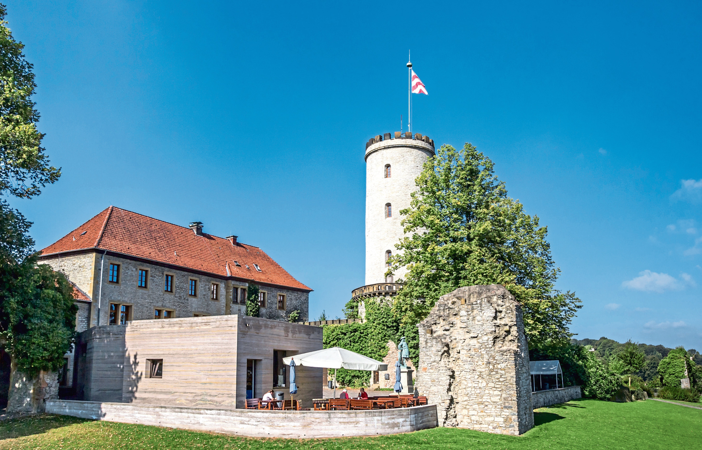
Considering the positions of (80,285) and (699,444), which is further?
(80,285)

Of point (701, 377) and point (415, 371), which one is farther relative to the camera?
point (701, 377)

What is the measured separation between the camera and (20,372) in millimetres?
21016

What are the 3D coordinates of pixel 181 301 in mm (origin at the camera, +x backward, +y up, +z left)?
(-35406, -5199, 11506)

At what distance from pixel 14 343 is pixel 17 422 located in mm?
3146

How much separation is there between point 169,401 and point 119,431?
8.80 ft

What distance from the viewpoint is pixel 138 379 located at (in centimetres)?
2130

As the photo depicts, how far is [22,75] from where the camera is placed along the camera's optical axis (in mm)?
22219

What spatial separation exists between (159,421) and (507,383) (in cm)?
1208

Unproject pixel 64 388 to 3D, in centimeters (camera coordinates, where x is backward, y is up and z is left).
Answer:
(-2539, -793, 1393)

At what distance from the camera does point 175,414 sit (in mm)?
17953

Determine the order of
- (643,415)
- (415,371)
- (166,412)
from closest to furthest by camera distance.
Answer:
(166,412), (643,415), (415,371)

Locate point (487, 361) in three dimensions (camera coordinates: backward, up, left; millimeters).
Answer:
(-18391, -4820, -4788)

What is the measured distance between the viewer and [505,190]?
2953cm

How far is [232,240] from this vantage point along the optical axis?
4494 centimetres

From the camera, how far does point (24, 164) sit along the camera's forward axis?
20797 mm

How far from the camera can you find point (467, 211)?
2870 cm

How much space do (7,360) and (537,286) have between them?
27.0 meters

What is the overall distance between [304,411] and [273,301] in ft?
86.7

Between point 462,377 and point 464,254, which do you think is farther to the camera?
point 464,254

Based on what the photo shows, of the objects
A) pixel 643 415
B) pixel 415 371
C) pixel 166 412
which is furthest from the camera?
pixel 415 371

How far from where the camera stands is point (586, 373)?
35.7 metres

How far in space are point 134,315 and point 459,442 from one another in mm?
22979
